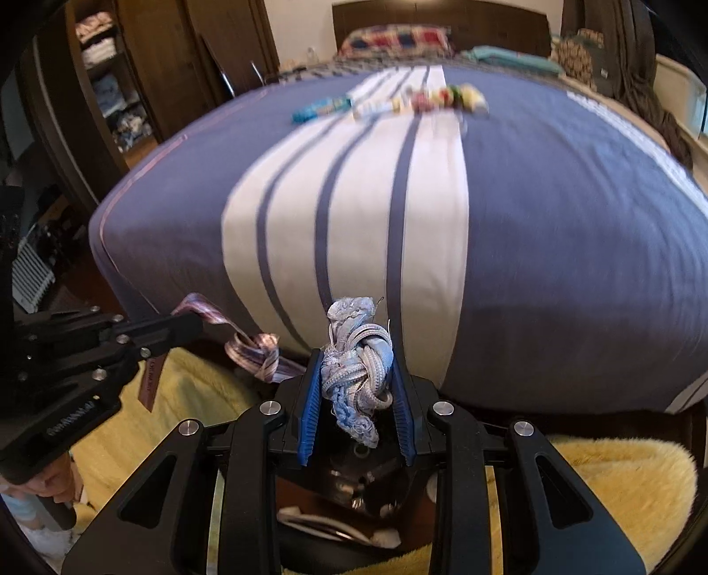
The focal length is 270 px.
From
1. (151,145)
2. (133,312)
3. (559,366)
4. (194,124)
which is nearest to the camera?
(559,366)

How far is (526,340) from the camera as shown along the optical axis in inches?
6.52

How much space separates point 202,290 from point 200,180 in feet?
0.440

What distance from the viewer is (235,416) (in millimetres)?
402

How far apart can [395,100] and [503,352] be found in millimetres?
380

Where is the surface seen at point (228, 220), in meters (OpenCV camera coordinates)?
(-0.109, -0.062, 0.216)

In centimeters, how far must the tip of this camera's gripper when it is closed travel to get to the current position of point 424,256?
8.4

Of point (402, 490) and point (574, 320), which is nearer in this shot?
point (574, 320)

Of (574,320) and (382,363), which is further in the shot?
(574,320)

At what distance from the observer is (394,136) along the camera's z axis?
22.9 cm

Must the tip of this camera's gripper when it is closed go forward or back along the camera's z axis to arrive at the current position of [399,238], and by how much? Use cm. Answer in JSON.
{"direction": "forward", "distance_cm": 4.4}

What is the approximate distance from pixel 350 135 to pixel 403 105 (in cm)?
14.4

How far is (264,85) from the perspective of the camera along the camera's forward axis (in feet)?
4.706

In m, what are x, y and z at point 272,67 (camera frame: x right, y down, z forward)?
(-0.621, -1.725, 1.499)

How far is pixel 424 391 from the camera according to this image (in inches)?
3.47

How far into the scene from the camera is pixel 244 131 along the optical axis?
0.376 meters

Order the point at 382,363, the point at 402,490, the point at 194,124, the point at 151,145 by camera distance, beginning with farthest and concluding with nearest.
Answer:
the point at 151,145
the point at 194,124
the point at 402,490
the point at 382,363

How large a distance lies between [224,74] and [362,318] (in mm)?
1782

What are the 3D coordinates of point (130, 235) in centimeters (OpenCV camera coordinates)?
(-30.9, -7.7, 28.0)

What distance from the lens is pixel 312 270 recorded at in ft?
0.654

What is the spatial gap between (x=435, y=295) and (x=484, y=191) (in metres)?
0.080

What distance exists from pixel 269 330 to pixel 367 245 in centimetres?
16.0

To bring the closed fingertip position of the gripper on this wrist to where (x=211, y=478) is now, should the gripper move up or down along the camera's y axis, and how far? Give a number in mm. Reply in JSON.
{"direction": "down", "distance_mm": 17}

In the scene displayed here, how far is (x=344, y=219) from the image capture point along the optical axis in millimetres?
183

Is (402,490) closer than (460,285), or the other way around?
(460,285)

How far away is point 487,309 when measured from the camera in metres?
0.164

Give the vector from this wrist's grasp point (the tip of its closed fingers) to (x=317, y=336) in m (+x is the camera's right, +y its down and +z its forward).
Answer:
(-0.035, 0.007, 0.130)
